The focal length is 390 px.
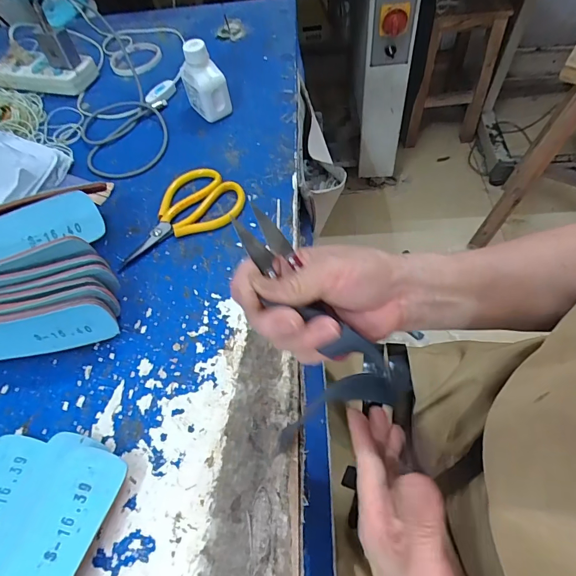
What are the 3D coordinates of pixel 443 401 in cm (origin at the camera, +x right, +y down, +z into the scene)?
(17.9, 13.0, 45.1)

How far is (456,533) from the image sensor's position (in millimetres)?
367

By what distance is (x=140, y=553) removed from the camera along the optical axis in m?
0.297

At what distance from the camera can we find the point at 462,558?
0.354 meters

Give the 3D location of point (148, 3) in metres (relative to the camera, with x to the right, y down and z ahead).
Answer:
(-0.351, -0.718, 0.989)

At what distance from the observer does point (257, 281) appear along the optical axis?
0.229m

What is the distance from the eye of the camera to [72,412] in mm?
361

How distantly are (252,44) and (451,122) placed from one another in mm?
1089

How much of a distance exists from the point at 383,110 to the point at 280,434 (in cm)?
107.2

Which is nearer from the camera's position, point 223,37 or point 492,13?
point 223,37

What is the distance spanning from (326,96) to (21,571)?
5.021 feet

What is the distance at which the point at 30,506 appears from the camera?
11.65 inches

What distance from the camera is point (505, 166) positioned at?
50.63 inches

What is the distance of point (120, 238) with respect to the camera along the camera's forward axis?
46.5 cm

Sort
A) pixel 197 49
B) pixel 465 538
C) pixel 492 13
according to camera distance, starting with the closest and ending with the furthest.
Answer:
1. pixel 465 538
2. pixel 197 49
3. pixel 492 13

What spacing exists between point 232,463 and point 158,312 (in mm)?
171

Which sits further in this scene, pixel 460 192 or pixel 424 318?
pixel 460 192

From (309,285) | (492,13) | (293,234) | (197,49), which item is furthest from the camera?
(492,13)

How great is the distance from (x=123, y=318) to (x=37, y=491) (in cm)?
16.4

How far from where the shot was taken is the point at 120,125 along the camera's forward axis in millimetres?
578

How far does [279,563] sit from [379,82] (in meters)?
1.110

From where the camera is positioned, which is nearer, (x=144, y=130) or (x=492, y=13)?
(x=144, y=130)

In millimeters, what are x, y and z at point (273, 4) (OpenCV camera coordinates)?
(-27, -520, 720)
